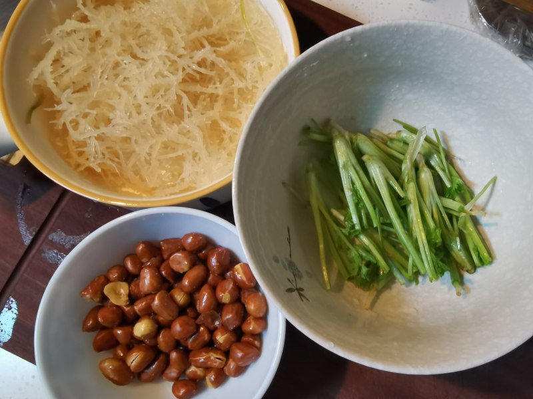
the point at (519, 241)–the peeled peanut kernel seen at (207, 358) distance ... 146 mm
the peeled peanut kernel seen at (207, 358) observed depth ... 312 mm
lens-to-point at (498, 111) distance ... 294 mm
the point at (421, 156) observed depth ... 313 mm
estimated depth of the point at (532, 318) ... 266 mm
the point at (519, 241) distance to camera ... 292 mm
